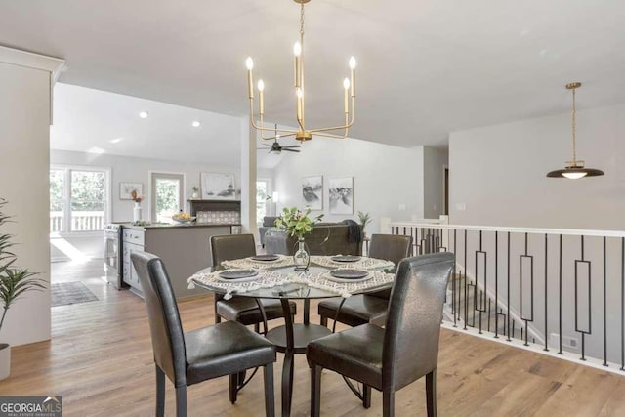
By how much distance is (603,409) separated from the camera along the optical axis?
2020mm

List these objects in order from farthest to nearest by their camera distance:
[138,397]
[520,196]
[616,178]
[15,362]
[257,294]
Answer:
[520,196], [616,178], [15,362], [138,397], [257,294]

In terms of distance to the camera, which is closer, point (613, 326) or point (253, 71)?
point (253, 71)

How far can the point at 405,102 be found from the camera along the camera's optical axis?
13.3ft

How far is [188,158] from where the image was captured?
9.32 metres

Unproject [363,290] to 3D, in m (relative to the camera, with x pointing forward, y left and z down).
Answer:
(1.69, -0.24, 0.38)

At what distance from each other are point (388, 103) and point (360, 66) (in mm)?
1142

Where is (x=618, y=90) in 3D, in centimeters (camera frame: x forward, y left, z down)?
(365, -310, -120)

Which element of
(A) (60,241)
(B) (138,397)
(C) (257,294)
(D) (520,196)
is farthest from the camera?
(A) (60,241)

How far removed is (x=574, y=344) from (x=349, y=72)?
175 inches

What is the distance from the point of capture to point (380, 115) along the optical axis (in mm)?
4660

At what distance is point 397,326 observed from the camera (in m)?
1.43

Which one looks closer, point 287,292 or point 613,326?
point 287,292

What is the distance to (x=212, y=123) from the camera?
27.0 ft

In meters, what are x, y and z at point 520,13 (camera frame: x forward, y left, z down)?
(2.18, -1.26, -1.18)

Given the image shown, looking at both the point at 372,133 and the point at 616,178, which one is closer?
the point at 616,178

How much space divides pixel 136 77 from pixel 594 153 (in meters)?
5.15

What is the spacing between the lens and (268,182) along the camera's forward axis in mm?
11109

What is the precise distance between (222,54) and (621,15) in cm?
266

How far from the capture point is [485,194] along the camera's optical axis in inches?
214

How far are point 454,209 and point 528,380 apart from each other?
380 centimetres

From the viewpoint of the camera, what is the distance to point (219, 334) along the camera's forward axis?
1.78 m

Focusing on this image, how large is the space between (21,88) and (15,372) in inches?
83.0
